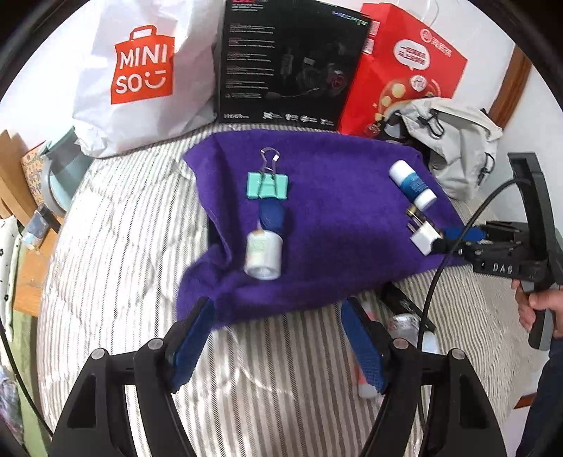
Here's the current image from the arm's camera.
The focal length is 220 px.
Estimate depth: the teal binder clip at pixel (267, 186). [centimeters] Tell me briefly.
The distance between the lens and the teal binder clip at pixel (267, 186) is 22.5 cm.
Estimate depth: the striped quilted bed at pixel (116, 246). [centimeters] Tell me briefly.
The distance between the lens and the striped quilted bed at pixel (116, 246) is 18.3 cm.
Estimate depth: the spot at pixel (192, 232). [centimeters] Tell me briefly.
The distance between the lens and the spot at pixel (192, 232) is 20.5 cm.
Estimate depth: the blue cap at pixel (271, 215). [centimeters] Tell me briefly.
The distance between the lens and the blue cap at pixel (271, 215) is 17.8 cm.
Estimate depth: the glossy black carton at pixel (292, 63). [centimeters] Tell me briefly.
The distance between the lens and the glossy black carton at pixel (292, 63) is 23.5 cm.
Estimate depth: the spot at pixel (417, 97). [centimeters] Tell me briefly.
The distance between the lens and the spot at pixel (417, 97) is 25.2 cm.
